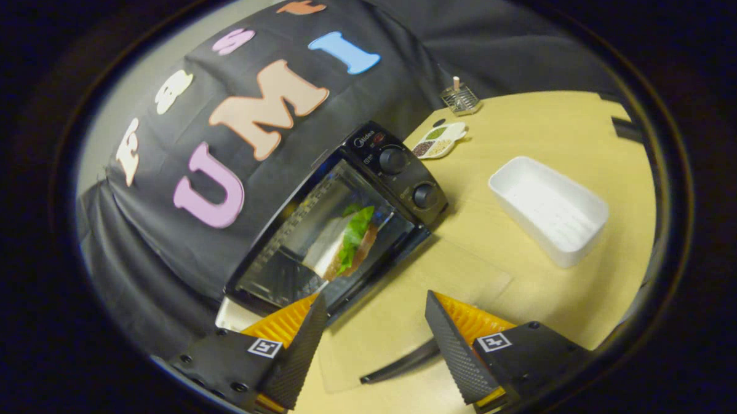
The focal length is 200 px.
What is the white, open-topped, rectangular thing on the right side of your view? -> It is an empty white container, like a deep dish or bin.
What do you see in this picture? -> I see my gripper's black and yellow fingers over a yellowish table holding a black toaster oven with food visible at its glass front, a white container, a small divided dish and a metal grater-like object, with big coloured letters on a black cloth behind.
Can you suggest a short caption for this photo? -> A robot gripper reaches over a kitchen-style tabletop set up in front of a black cloth with colourful letters.
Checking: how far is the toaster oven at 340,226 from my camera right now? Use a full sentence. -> From the viewpoint of this photo, the toaster oven at 340,226 is 24.8 centimetres away.
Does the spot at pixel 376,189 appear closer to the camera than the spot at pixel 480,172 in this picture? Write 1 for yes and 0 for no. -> 1
